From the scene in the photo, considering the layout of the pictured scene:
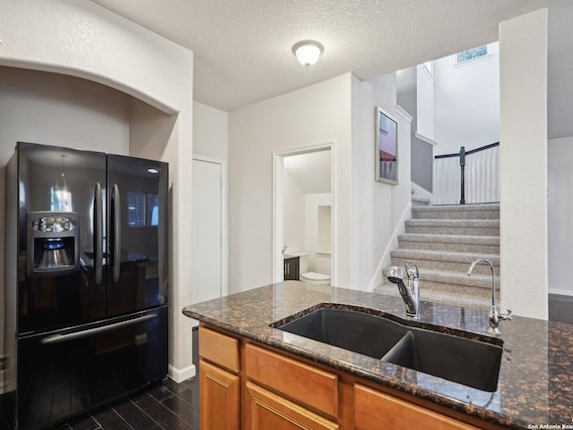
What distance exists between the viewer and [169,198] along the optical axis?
264cm

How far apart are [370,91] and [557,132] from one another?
3.83m

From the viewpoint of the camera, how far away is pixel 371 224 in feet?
11.2

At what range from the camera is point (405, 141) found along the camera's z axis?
4278 mm

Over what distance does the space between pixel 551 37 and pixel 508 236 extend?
175 centimetres

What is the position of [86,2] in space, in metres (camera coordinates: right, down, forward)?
(-1.33, -1.41, 2.07)

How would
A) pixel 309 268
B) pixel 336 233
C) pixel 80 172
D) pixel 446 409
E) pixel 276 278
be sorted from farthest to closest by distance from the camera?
1. pixel 309 268
2. pixel 276 278
3. pixel 336 233
4. pixel 80 172
5. pixel 446 409

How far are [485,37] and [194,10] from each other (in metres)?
2.29

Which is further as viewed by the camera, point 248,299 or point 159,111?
point 159,111

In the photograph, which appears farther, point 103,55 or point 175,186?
point 175,186

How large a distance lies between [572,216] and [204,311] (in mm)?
6271

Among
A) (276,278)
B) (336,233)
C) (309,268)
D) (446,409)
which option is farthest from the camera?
(309,268)

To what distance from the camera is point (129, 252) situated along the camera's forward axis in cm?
225

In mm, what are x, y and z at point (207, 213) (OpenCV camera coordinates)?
(-1020, -13, 4024)

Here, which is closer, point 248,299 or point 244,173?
point 248,299

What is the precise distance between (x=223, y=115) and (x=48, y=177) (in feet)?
8.66

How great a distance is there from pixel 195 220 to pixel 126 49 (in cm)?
204

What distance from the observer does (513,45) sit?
85.7 inches

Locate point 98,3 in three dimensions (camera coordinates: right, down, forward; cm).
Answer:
(-128, -144, 212)

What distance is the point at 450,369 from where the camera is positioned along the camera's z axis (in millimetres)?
1200

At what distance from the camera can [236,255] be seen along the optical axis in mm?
4138

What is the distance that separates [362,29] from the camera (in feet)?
7.82

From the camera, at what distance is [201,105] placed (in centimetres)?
394
